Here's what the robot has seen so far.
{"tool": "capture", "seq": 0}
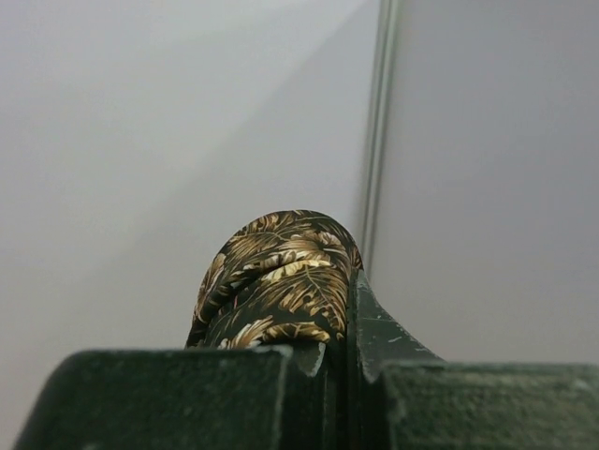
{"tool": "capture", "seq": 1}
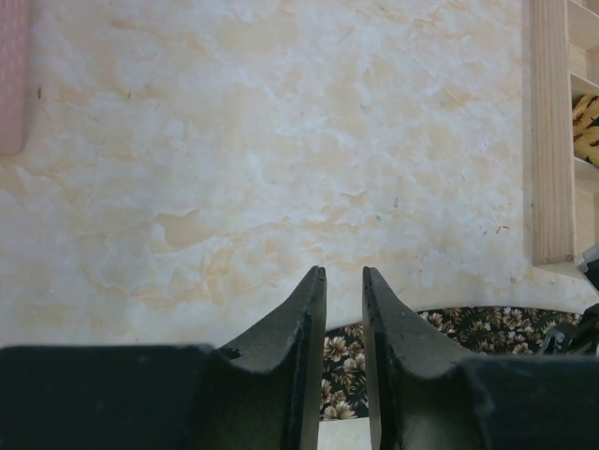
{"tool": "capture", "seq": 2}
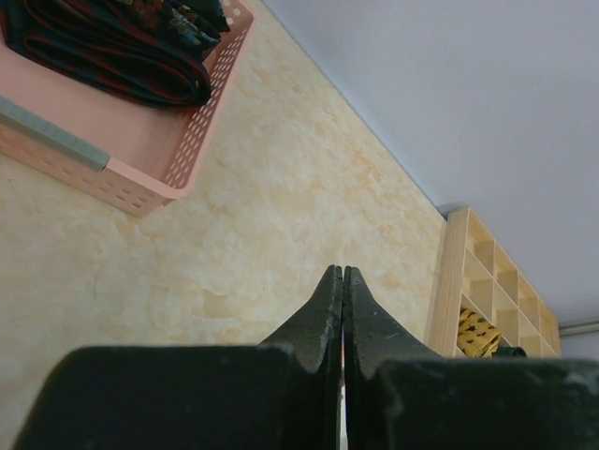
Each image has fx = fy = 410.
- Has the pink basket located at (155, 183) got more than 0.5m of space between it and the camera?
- no
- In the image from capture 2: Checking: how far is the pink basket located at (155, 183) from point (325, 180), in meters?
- approximately 0.320m
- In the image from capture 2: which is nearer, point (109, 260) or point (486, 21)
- point (109, 260)
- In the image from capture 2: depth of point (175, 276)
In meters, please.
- approximately 0.414m
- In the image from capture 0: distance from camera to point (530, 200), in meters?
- approximately 0.692m
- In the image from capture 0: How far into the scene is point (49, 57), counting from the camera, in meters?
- approximately 0.457m
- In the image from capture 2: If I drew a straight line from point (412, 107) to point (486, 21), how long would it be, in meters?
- approximately 0.186m
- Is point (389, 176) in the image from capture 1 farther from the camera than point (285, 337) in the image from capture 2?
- yes
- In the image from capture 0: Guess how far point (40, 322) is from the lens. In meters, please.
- approximately 0.484m
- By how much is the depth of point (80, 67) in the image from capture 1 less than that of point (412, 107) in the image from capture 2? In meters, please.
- 0.411m
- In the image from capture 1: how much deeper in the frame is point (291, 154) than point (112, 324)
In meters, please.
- approximately 0.068m
